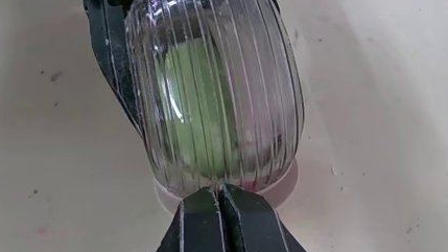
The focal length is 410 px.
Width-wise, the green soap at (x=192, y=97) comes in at 19 mm.
